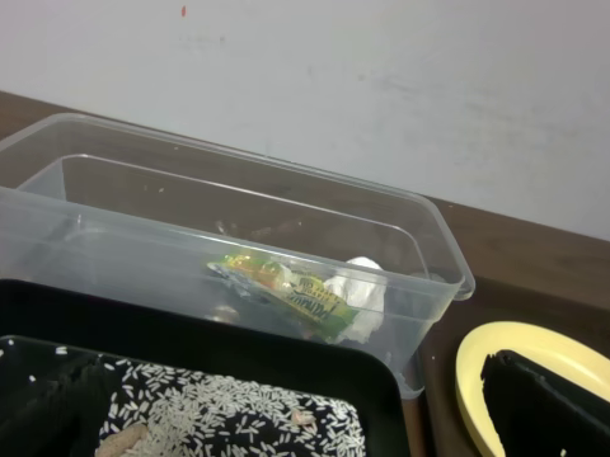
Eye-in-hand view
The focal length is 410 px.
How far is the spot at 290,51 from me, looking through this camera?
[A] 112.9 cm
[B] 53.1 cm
[B]
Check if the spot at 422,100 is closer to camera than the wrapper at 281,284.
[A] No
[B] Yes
[A]
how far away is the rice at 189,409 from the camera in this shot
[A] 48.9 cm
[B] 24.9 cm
[B]
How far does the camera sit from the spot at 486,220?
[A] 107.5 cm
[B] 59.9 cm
[B]
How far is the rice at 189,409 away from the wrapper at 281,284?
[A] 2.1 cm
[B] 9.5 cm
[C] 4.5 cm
[B]
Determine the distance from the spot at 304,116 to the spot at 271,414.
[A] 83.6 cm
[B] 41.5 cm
[B]
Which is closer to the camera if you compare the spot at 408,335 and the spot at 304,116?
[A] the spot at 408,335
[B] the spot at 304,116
[A]
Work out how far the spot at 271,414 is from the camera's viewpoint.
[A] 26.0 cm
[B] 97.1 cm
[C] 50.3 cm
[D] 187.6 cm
[A]
